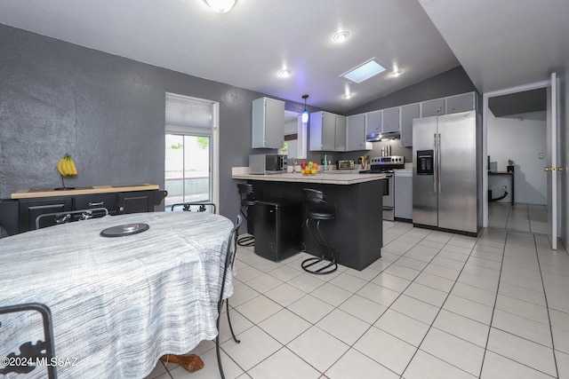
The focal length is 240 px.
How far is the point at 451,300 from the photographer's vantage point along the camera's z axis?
207cm

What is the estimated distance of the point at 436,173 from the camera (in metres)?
4.15

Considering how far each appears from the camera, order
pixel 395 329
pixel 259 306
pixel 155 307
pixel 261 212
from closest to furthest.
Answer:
pixel 155 307, pixel 395 329, pixel 259 306, pixel 261 212

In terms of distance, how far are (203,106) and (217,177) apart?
6.31ft

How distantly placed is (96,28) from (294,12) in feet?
6.58

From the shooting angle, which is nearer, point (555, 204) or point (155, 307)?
point (155, 307)

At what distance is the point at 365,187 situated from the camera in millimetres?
2699

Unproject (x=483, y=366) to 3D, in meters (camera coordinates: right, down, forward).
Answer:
(1.14, 1.01, 1.39)

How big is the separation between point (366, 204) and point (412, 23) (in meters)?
2.42

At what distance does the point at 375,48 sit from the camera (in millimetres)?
3518

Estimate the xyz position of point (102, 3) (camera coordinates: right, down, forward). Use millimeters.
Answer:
(-1606, -1641, 2143)

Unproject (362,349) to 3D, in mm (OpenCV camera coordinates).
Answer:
(492, 1012, 1534)

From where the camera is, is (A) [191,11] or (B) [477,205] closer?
(A) [191,11]

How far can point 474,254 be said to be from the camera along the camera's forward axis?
312 centimetres

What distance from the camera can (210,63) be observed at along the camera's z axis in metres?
3.25

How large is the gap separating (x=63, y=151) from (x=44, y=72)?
31.3 inches

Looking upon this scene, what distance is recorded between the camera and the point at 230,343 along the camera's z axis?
1607mm

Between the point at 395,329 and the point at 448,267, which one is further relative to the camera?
the point at 448,267

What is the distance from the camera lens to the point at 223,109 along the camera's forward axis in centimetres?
384

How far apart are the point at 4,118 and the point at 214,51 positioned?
7.17ft

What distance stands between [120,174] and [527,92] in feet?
22.9

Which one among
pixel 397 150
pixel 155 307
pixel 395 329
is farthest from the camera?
pixel 397 150

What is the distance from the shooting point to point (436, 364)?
4.61 feet
